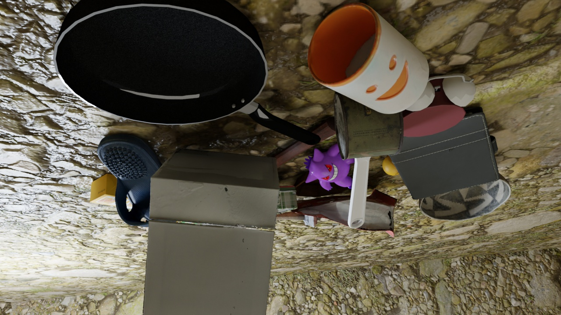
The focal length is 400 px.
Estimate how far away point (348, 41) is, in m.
0.372
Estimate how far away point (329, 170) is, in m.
0.689
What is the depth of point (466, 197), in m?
0.817
